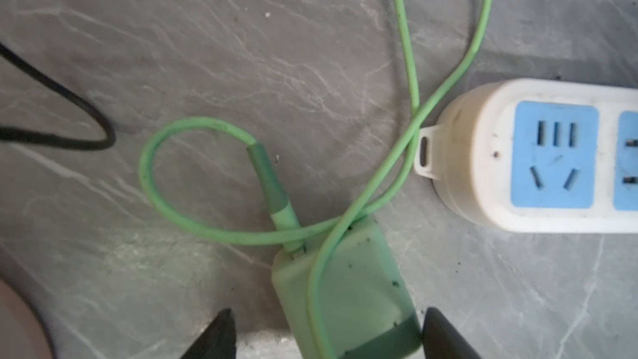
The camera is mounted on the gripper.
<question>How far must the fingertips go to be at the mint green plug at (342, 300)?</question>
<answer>0.4 in</answer>
